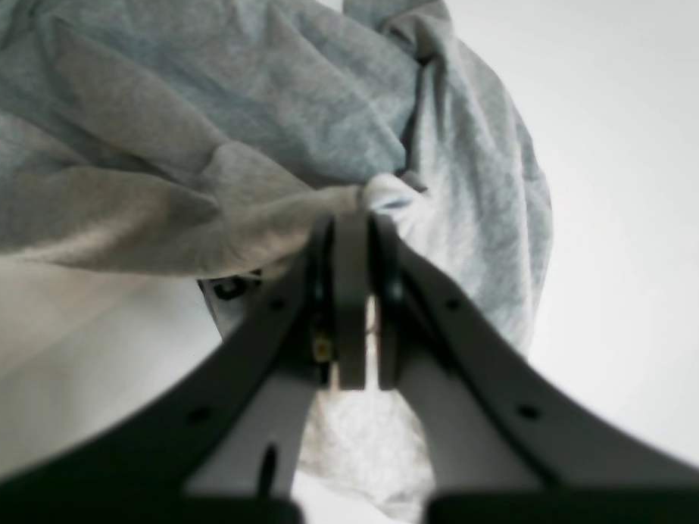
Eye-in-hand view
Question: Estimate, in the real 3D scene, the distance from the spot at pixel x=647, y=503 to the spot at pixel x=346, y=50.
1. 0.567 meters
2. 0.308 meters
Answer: 2. 0.308 meters

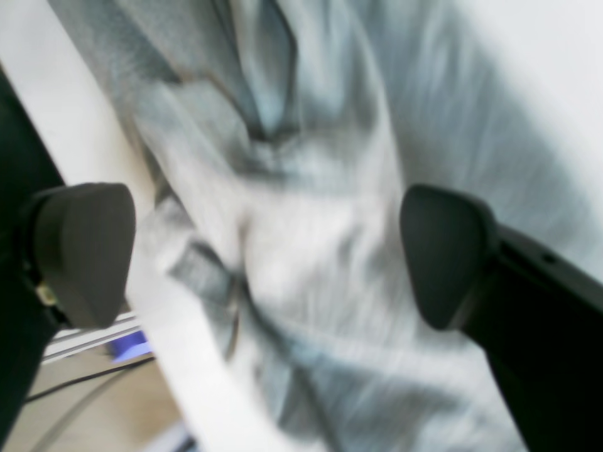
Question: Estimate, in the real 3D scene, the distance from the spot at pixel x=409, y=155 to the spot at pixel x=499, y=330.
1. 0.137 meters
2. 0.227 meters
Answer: 1. 0.137 meters

